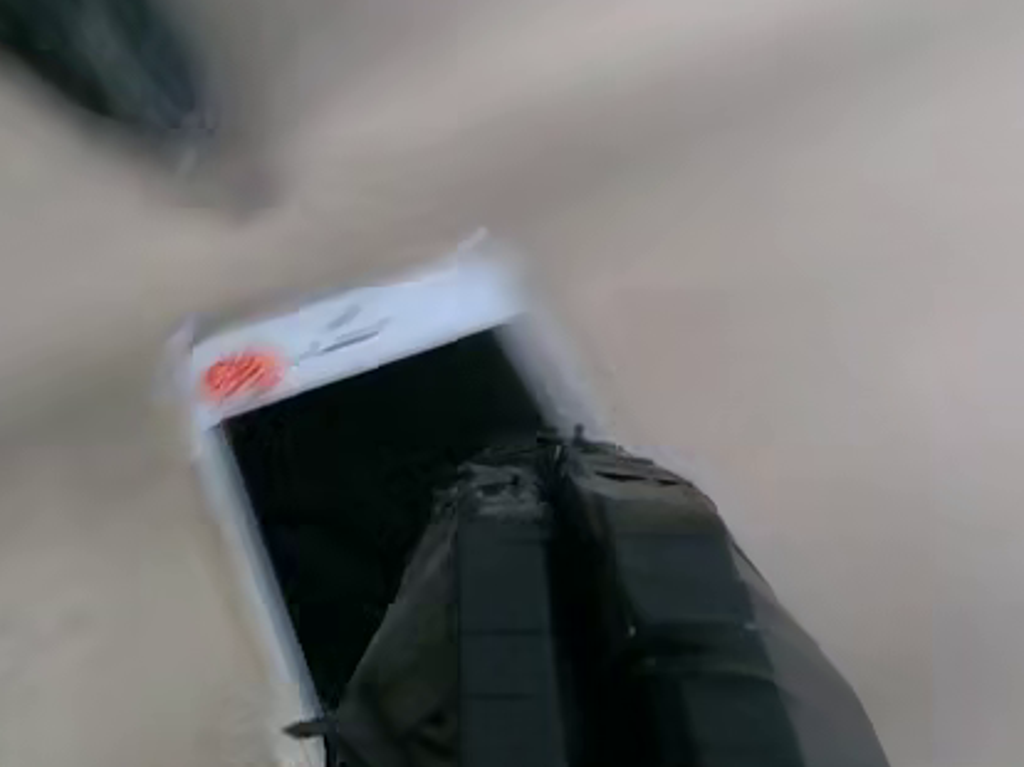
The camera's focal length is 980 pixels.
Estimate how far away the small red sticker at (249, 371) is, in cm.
16.1
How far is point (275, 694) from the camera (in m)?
0.135
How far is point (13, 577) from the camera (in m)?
0.142
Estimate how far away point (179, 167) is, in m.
0.182
